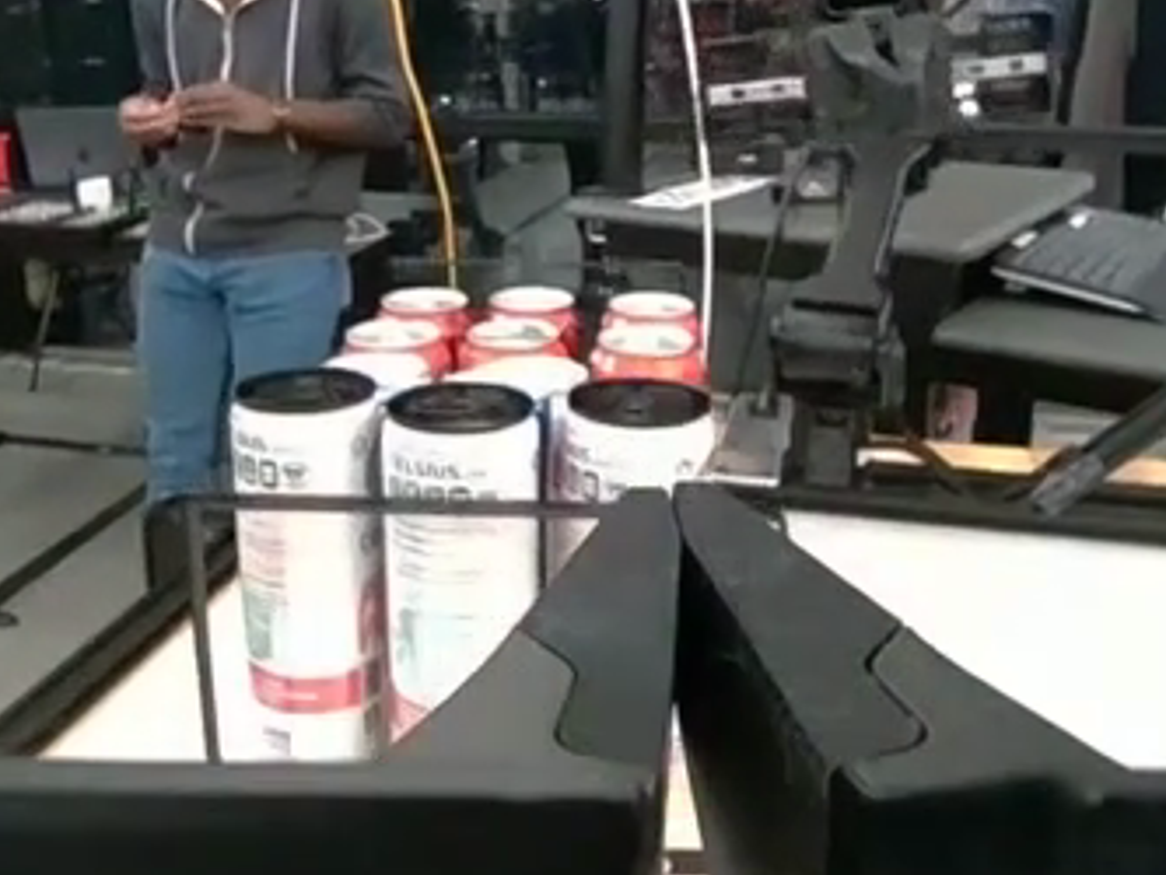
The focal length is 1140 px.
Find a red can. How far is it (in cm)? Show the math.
Location: (639, 351)
Edge pixels: (597, 347), (702, 358)
Apparent span = √((702 − 597)² + (358 − 347)²) = 106 px
Actual span ≈ 5.6 cm
Depth = focal length × actual span / apparent span = 1140 × 5.6 / 106 = 60.2 cm
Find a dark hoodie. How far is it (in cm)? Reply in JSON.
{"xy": [257, 194], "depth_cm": 194.5}
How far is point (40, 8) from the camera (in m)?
3.312
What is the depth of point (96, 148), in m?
2.674
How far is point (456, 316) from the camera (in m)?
0.674
